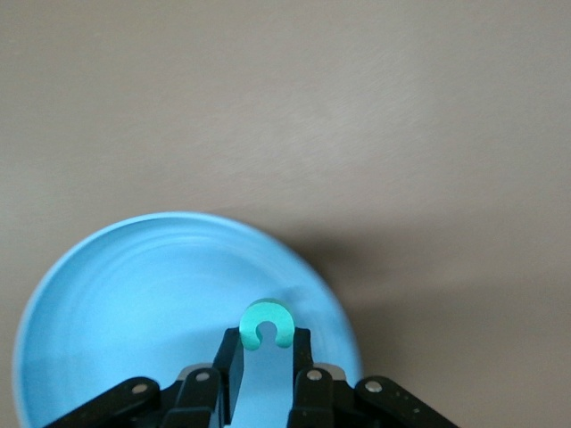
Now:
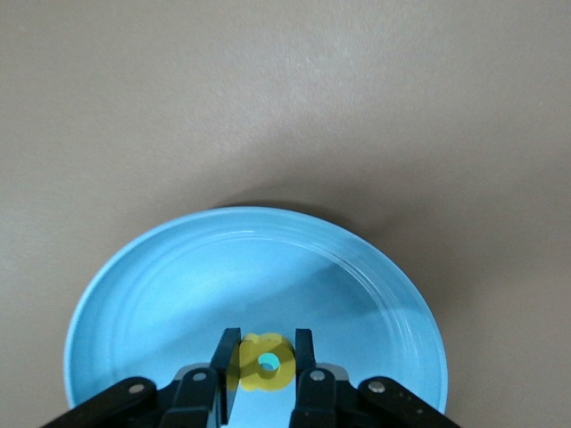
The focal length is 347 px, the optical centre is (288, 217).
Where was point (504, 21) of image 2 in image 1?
[472, 133]
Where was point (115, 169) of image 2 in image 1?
[129, 160]
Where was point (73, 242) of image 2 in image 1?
[73, 209]
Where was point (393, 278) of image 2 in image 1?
[332, 315]
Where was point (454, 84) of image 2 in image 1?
[423, 169]
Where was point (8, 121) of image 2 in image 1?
[57, 98]
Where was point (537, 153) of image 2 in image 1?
[480, 245]
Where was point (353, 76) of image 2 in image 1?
[344, 140]
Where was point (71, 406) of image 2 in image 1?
[17, 352]
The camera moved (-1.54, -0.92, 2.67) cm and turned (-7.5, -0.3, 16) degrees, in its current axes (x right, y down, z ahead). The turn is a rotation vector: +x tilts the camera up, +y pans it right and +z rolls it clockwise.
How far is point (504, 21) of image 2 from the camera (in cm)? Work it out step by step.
Match in image 1: (472, 133)
Lens distortion: small
With the camera's turn undone = (472, 133) rotated by (7.5, 0.3, -16) degrees = (445, 32)
Shift in x = 445 - 504 = -59 px
Pixels from centre = 445 - 288 = 157 px
Depth = (focal length * move right - pixels from centre * move ahead) / shift = (347 * (-1.54) - 157 * 2.67) / (-59) = (-534.38 - 419.19) / (-59) = -953.57 / (-59) = 16.2 cm
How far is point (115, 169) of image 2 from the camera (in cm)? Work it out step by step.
Match in image 1: (129, 160)
Lens distortion: small
With the camera's turn undone = (129, 160) rotated by (7.5, 0.3, -16) degrees = (112, 160)
Shift in y = 160 - 169 = -9 px, too small to triangulate
Depth: about 18.3 cm
